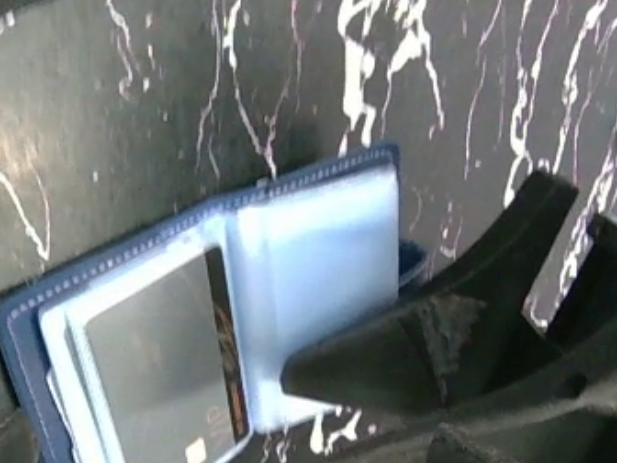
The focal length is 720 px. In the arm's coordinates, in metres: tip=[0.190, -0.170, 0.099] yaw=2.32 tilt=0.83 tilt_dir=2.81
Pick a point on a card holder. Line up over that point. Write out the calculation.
Card holder: pixel (120, 346)
Spot straight below the gripper: (35, 302)
Offset right in the picture: about 0.021 m
Offset up in the picture: about -0.020 m
Picture right, in the arm's axes = (cos(yaw), sin(yaw)) = (cos(2.32), sin(2.32)) = (-0.681, 0.732)
Picture up, in the arm's axes = (-sin(yaw), cos(yaw)) = (-0.732, -0.681)
Move = offset right * picture right + offset up * picture up = 0.021 * (-0.681, 0.732) + (-0.020) * (-0.732, -0.681) = (0.000, 0.029) m
Target = tip + move = (0.190, -0.170) + (0.000, 0.029) = (0.190, -0.141) m
Distance to move = sqrt(0.000^2 + 0.029^2) = 0.029 m
Lined up to begin with (within 0.02 m)? 0.029 >= 0.02, so no
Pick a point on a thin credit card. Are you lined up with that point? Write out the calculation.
Thin credit card: pixel (164, 350)
Spot straight below the gripper: (35, 302)
Offset right in the picture: about 0.038 m
Offset up in the picture: about -0.027 m
Picture right, in the arm's axes = (cos(yaw), sin(yaw)) = (cos(2.32), sin(2.32)) = (-0.681, 0.732)
Picture up, in the arm's axes = (-sin(yaw), cos(yaw)) = (-0.732, -0.681)
Move = offset right * picture right + offset up * picture up = 0.038 * (-0.681, 0.732) + (-0.027) * (-0.732, -0.681) = (-0.006, 0.046) m
Target = tip + move = (0.190, -0.170) + (-0.006, 0.046) = (0.184, -0.124) m
Distance to move = sqrt((-0.006)^2 + 0.046^2) = 0.046 m
Lined up (within 0.02 m)? 0.046 >= 0.02, so no
